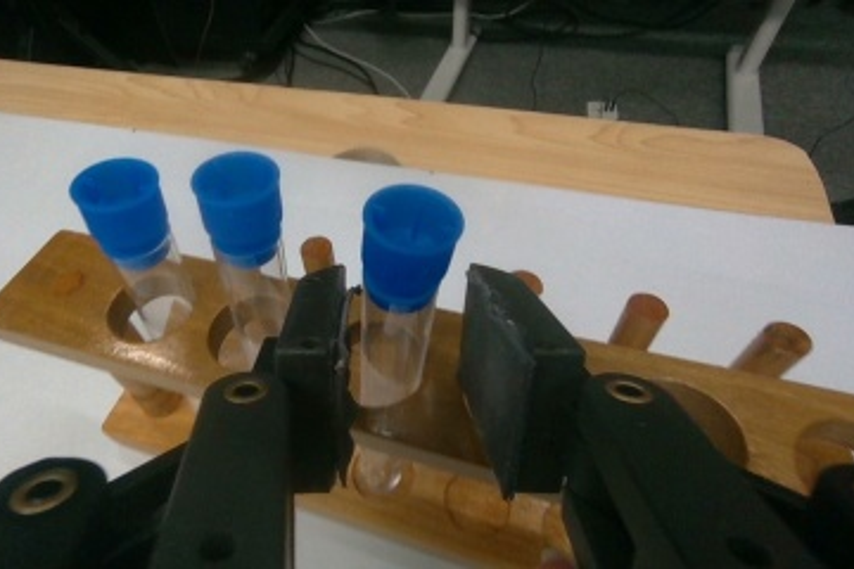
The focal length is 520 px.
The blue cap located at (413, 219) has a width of 1.2 centimetres.
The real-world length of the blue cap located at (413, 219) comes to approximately 1.9 centimetres.
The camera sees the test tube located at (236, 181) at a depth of 9.6 centimetres.
